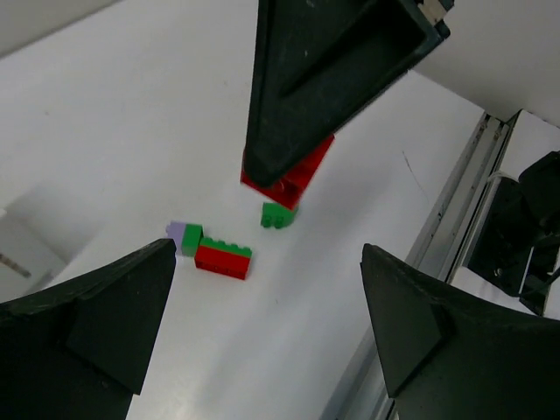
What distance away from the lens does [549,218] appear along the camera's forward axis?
16.00 inches

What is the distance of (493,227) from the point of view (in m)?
0.504

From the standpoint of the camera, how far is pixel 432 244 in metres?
0.494

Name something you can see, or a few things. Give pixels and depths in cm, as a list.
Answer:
- bricks [223,258]: 40.4 cm

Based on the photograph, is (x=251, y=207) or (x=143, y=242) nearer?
(x=143, y=242)

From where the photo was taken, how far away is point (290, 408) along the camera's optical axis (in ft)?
1.192

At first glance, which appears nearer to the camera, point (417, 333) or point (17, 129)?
point (417, 333)

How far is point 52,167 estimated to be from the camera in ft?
1.522

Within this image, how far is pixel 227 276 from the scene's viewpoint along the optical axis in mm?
425

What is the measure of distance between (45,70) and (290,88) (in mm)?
598

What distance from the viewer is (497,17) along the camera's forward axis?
0.580m

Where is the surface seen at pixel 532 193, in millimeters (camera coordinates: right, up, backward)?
(317, 24, -427)

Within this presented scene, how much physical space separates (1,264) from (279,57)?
0.340 meters

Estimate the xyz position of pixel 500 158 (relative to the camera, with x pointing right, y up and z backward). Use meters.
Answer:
(0.382, 0.094, -0.591)

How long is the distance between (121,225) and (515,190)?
23.38 inches

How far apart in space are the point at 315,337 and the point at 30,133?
0.483 m

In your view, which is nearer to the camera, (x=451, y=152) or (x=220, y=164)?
(x=220, y=164)

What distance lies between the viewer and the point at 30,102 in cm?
51.3
